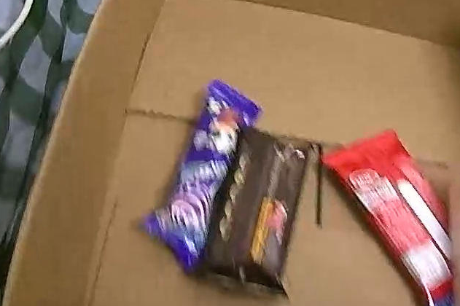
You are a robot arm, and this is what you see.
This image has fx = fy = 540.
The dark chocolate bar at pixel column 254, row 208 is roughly 4.6 cm across.
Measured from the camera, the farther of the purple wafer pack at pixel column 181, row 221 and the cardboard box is the cardboard box.
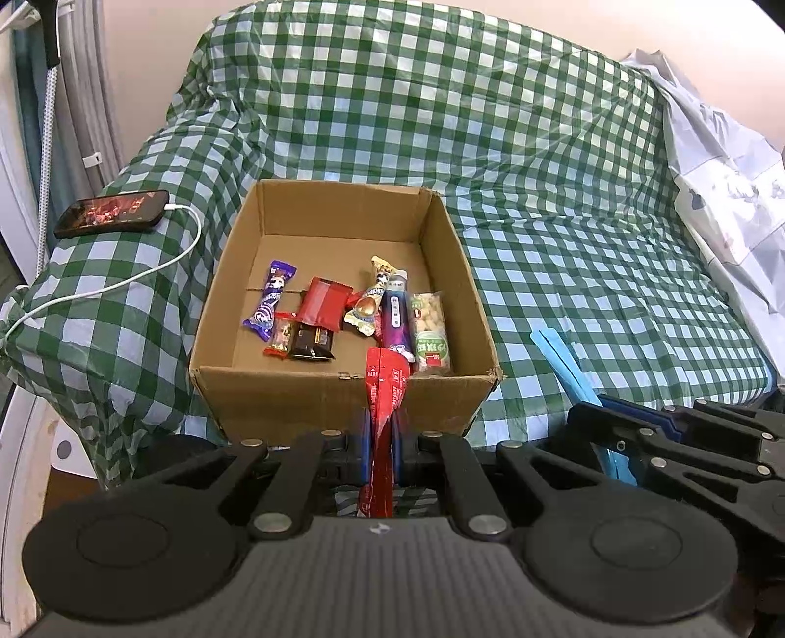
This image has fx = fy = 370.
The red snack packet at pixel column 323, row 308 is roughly 5.2 cm across.
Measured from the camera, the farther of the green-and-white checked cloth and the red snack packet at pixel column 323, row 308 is the green-and-white checked cloth.
